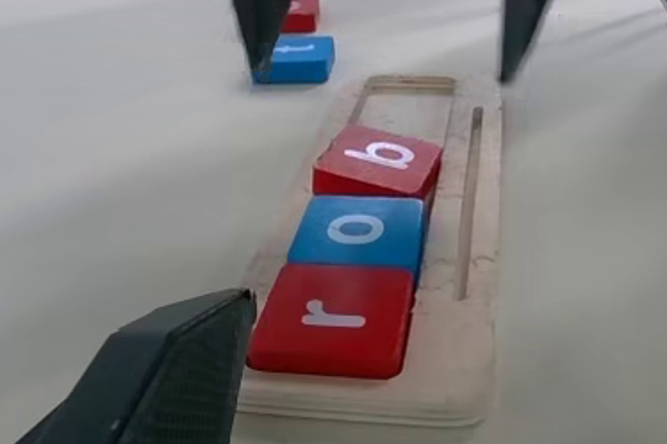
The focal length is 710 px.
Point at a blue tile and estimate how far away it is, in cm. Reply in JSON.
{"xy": [343, 230], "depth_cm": 16.4}
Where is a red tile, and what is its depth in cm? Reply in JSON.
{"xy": [334, 320], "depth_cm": 13.9}
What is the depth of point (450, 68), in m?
0.27
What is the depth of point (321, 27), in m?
0.31
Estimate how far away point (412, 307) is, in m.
0.15
